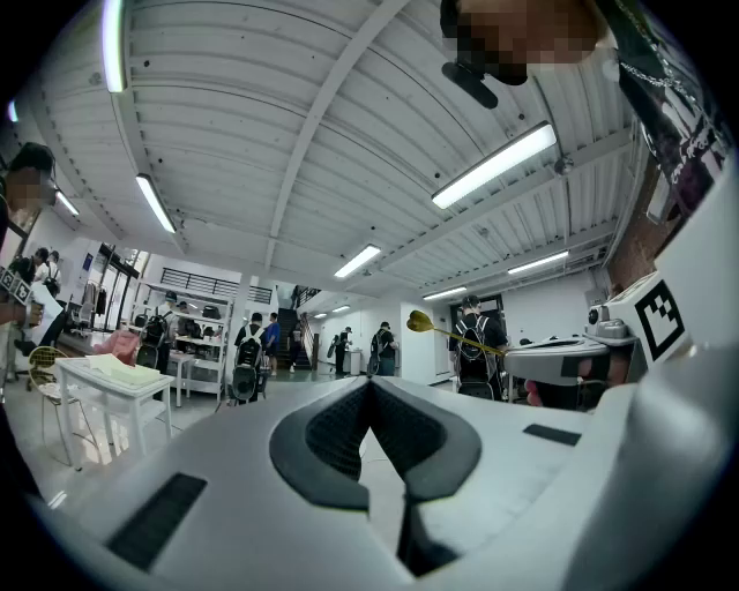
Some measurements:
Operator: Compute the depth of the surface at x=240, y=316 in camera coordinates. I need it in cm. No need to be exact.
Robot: approx. 325 centimetres
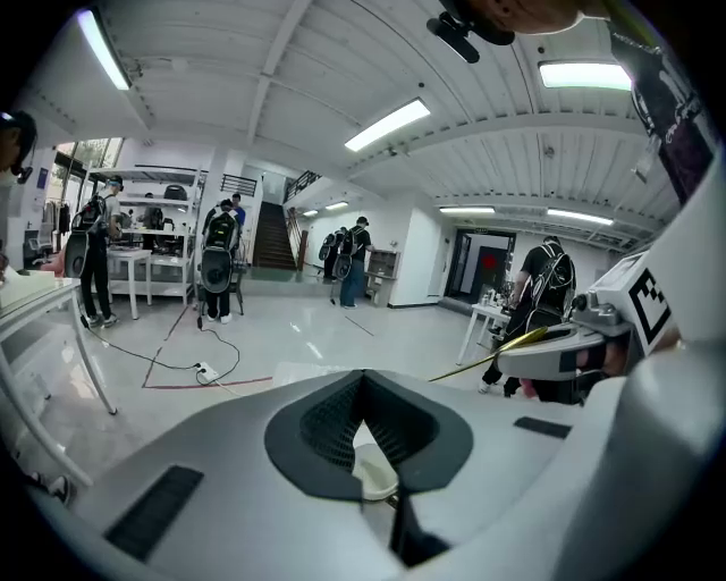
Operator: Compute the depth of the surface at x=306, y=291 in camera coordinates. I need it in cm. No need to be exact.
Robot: approx. 362 centimetres
